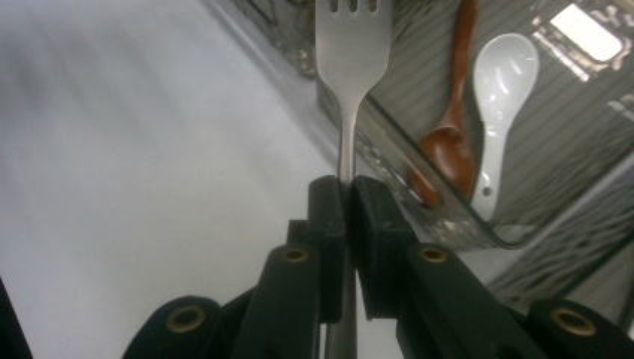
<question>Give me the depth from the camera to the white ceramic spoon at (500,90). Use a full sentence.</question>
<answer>Looking through the camera, the white ceramic spoon at (500,90) is about 23cm away.</answer>
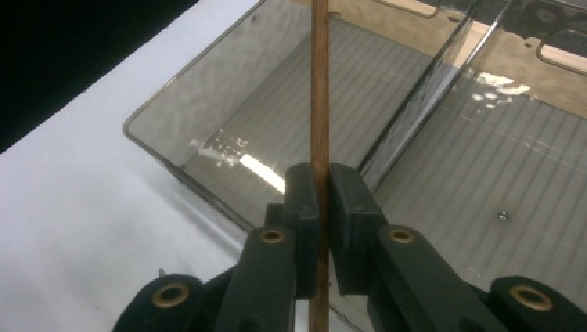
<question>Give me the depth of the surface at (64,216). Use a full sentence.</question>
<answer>Looking through the camera, the surface at (64,216) is about 27cm away.</answer>
